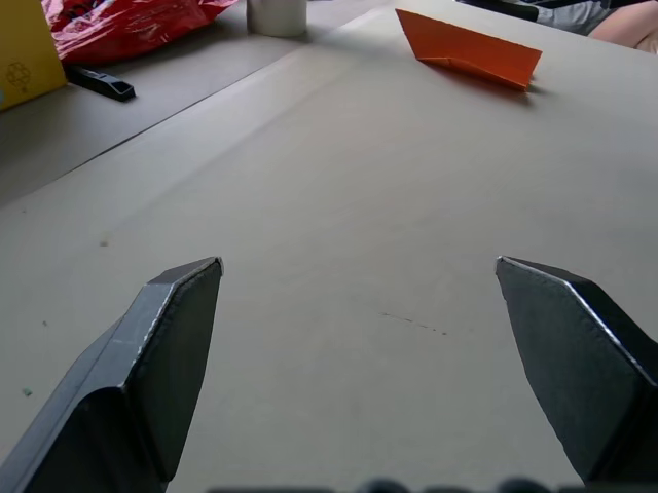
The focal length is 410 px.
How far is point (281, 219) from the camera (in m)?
0.231
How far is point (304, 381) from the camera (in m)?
0.163
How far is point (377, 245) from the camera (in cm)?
22.2
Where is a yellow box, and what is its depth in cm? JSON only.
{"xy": [31, 67], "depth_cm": 28.9}
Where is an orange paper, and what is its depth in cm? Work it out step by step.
Position in the image: (499, 61)
Edges: (404, 33), (532, 71)
Apparent size = sqrt((532 - 404)**2 + (71 - 33)**2) = 134 px
Actual size ~ 12.8 cm
Distance = focal length * actual size / apparent size = 410 * 12.8 / 134 = 39.2 cm
